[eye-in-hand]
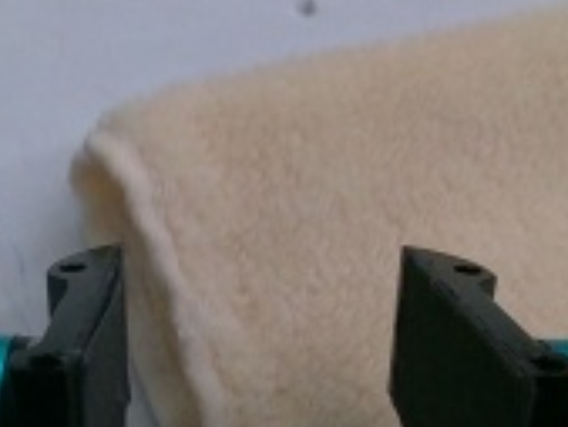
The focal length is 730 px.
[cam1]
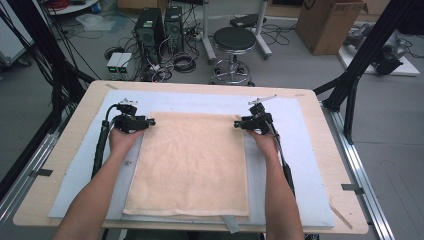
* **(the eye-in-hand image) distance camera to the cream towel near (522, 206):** 168 millimetres
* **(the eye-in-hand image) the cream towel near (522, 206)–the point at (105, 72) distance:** 97 millimetres
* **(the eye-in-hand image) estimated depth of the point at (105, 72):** 162 millimetres
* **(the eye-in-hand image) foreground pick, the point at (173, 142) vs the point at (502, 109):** The point at (173, 142)
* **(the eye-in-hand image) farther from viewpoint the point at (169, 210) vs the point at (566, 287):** The point at (566, 287)
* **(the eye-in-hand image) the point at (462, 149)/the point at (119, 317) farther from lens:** The point at (462, 149)
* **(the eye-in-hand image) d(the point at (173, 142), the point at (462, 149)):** 67 millimetres
